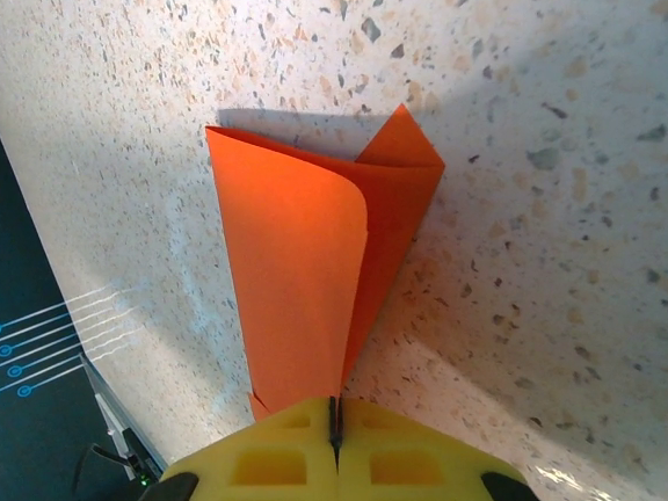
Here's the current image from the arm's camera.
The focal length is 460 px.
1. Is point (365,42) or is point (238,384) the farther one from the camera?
The more distant is point (238,384).
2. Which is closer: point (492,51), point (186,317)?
Point (492,51), it seems.
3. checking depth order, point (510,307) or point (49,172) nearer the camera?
The nearer one is point (510,307).
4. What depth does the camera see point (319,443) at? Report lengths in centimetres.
Maybe 7.0 cm.
